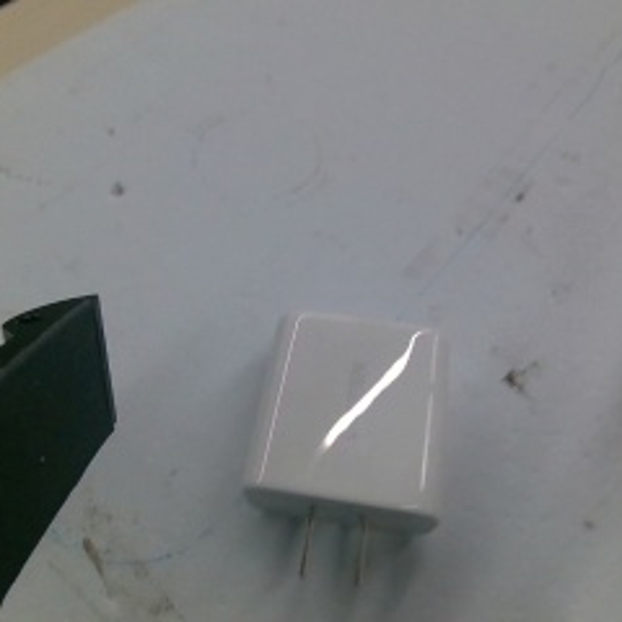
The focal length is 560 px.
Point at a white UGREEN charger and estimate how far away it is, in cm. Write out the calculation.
Location: (353, 405)
Edge pixels: (255, 436), (438, 461)
Size in the image = sqrt((438 - 255)^2 + (461 - 436)^2) = 185 px
Real size: about 4.3 cm
Depth = focal length * real size / size in the image = 560 * 4.3 / 185 = 13.0 cm
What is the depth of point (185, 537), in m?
0.148
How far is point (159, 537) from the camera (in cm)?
14.8
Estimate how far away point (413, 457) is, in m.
0.131
